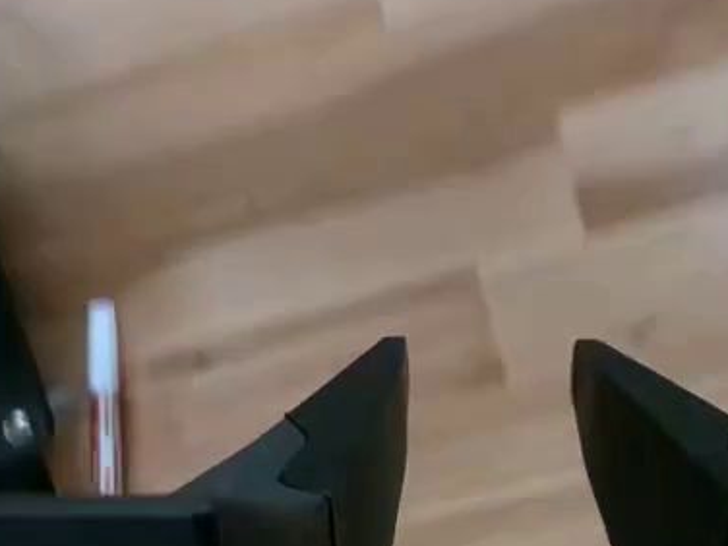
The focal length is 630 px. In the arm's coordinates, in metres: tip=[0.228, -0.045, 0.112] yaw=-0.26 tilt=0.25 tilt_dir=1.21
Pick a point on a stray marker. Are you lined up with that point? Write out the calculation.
Stray marker: pixel (103, 395)
Spot straight below the gripper: (465, 284)
Offset right in the picture: about -0.136 m
Offset up in the picture: about -0.042 m
Picture right, in the arm's axes = (cos(yaw), sin(yaw)) = (cos(-0.26), sin(-0.26)) = (0.966, -0.257)
Picture up, in the arm's axes = (-sin(yaw), cos(yaw)) = (0.257, 0.966)
Move = offset right * picture right + offset up * picture up = -0.136 * (0.966, -0.257) + (-0.042) * (0.257, 0.966) = (-0.142, -0.006) m
Target = tip + move = (0.228, -0.045) + (-0.142, -0.006) = (0.086, -0.051) m
Length of the move = sqrt((-0.142)^2 + (-0.006)^2) = 0.142 m
Lined up (within 0.02 m)? 0.142 >= 0.02, so no
